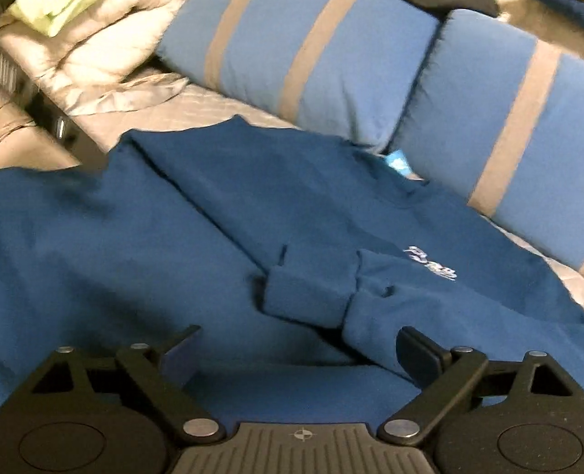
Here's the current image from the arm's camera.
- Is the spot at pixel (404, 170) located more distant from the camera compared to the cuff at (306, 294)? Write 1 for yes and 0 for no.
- 1
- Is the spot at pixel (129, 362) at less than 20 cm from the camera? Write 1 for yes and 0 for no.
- 1
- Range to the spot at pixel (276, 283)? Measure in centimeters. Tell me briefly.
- The range from the camera to the spot at pixel (276, 283) is 23.1 cm.
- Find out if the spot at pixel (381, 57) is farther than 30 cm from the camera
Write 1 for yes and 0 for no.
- 1
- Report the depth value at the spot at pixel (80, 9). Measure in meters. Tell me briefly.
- The depth of the spot at pixel (80, 9) is 0.423 m.
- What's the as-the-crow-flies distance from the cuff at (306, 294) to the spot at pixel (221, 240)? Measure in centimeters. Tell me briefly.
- The 3D distance between the cuff at (306, 294) and the spot at pixel (221, 240) comes to 9.5 cm.
